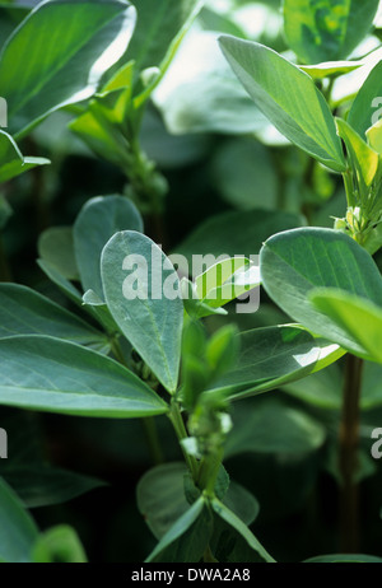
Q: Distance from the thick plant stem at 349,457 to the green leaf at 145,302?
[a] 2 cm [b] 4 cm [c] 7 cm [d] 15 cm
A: [d] 15 cm
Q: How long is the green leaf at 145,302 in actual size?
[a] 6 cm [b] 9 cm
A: [a] 6 cm
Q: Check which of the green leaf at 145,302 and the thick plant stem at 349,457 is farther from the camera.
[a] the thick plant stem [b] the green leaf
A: [a] the thick plant stem
